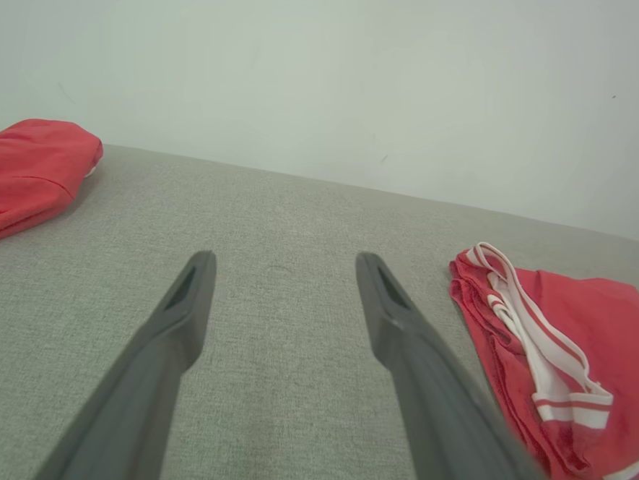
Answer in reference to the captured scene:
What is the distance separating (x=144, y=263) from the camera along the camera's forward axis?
25.1 cm

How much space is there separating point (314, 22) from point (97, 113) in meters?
0.401

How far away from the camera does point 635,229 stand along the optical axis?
835mm

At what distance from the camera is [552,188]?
76.0 cm

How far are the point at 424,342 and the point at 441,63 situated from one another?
2.137ft

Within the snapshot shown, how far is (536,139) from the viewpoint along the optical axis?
705 millimetres

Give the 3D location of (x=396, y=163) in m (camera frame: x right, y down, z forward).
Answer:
(0.143, -0.145, 0.694)

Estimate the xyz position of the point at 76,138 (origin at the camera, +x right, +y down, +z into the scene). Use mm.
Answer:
(-228, -97, 302)

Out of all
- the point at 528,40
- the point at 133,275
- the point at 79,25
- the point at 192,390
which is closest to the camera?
the point at 192,390

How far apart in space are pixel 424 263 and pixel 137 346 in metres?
0.306

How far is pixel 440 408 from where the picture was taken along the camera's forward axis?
2.65 inches

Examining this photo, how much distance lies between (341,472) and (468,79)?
25.68 inches

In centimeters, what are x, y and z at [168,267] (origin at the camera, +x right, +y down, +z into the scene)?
(-11.5, 2.1, 25.4)

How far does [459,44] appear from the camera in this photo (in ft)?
1.992

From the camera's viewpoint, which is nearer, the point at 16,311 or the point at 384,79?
the point at 16,311

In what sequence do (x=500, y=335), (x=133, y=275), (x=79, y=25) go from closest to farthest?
1. (x=133, y=275)
2. (x=500, y=335)
3. (x=79, y=25)

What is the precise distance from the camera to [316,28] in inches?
22.26

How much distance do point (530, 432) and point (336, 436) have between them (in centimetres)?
12.1

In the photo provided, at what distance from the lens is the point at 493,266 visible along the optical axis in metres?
0.308

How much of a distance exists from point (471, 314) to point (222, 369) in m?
0.195

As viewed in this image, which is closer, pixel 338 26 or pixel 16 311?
pixel 16 311

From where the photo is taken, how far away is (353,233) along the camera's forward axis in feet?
1.174

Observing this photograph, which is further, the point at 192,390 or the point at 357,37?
the point at 357,37
